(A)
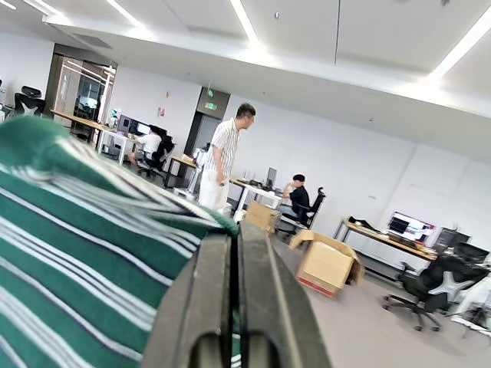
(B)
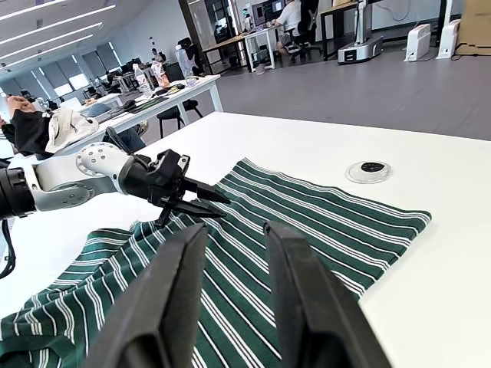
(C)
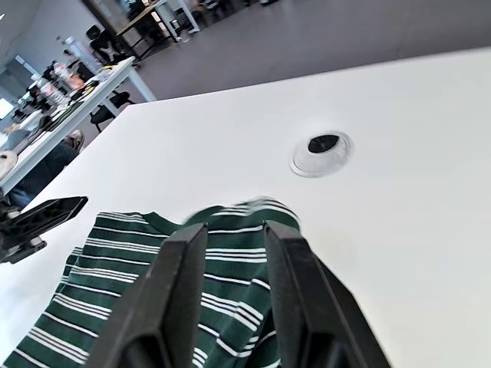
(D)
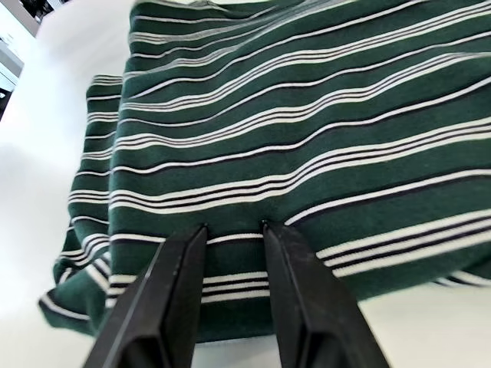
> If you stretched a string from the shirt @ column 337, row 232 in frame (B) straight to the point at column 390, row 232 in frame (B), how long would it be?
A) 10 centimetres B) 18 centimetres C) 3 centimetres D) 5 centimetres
D
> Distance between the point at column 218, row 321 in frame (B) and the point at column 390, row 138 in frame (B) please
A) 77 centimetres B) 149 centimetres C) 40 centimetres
C
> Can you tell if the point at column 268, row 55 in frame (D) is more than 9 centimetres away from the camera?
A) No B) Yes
B
